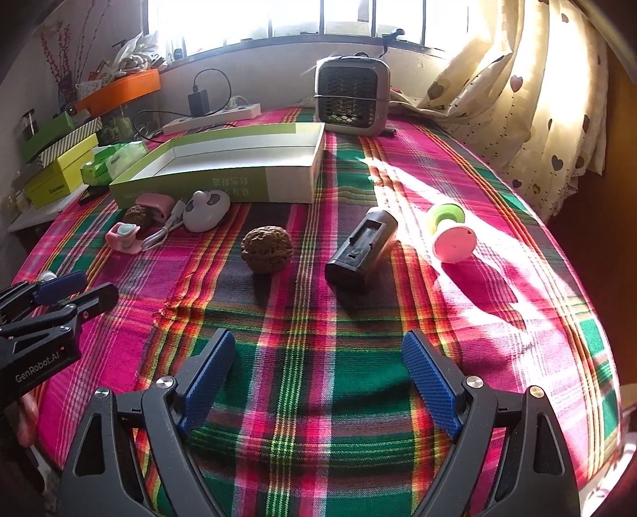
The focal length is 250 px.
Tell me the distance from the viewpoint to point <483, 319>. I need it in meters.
0.122 m.

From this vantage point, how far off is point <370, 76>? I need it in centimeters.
26.4 cm.

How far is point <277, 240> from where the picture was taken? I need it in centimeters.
13.9 cm.

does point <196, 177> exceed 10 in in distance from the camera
No.

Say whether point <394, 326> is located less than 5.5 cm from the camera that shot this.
No.

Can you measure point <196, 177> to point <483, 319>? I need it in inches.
9.7 in.

